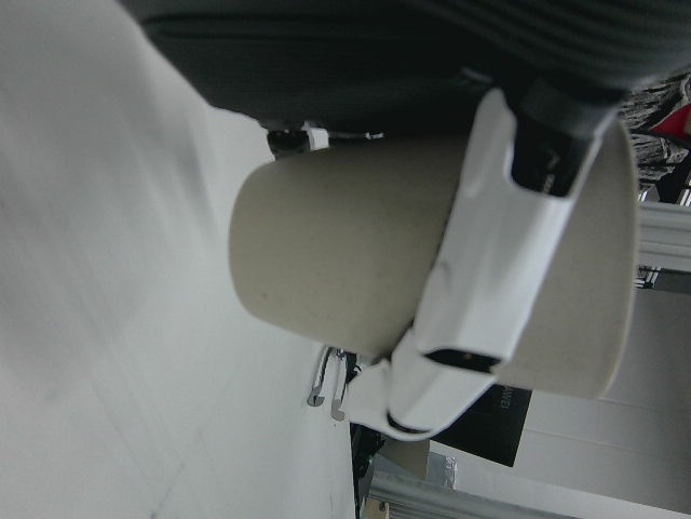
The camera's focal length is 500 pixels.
**camera to the spot at pixel (349, 480) distance pls
Give it in m.**
0.994

**Say the depth of the beige cup at (347, 270). Give it in m.**
0.113

**Which has the larger distance to the camera, the spot at pixel (199, 142) or the spot at pixel (62, 280)?**
spot at pixel (199, 142)

**Please tell me the depth of the spot at pixel (475, 229) as seen from the camera. Give it in m.**
0.080

**I'm trying to figure out how much farther back the spot at pixel (280, 397) is than the spot at pixel (288, 125). Any idea? Give it in m.**
0.384

